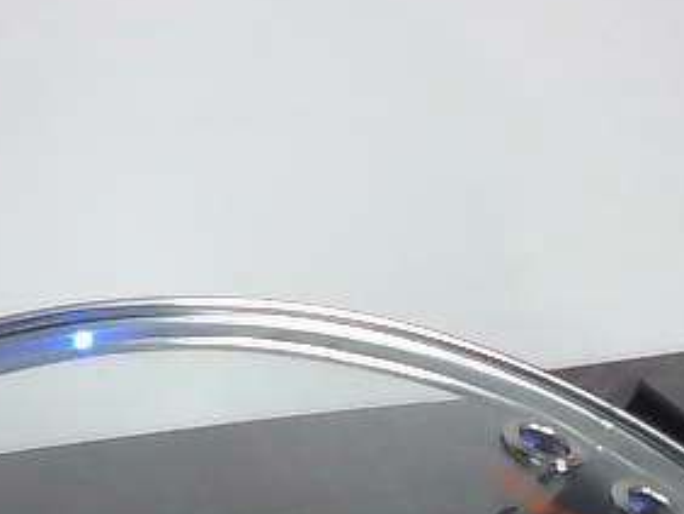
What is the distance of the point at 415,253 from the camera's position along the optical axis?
0.939 m

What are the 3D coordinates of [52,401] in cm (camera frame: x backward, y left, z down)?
(-86.1, 23.1, 11.4)

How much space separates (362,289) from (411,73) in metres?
0.181

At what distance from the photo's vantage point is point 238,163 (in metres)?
0.852

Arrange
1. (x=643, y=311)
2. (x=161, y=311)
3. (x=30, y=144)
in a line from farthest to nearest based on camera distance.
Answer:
(x=643, y=311), (x=30, y=144), (x=161, y=311)

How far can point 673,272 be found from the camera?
1045 mm

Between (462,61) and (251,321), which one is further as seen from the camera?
(462,61)

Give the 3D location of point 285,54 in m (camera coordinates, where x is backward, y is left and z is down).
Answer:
(-0.833, 0.042, -0.148)

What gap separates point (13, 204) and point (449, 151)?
34.7 centimetres

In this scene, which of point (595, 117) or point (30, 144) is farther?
point (595, 117)

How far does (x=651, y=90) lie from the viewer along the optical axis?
955 mm

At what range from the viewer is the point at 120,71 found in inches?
31.24

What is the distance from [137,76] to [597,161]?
15.85 inches

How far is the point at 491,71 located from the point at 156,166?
10.82 inches

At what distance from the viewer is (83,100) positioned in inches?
31.20

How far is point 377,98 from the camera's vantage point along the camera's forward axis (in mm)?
872

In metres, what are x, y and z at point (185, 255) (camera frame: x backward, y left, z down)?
(-0.866, 0.123, -0.001)

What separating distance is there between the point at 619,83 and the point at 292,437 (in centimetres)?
39.6

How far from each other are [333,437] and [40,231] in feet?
0.935

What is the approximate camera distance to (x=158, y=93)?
80.9 centimetres

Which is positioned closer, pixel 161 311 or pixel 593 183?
pixel 161 311

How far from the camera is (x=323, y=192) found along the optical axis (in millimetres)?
889

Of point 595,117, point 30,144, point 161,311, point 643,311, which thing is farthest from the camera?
point 643,311
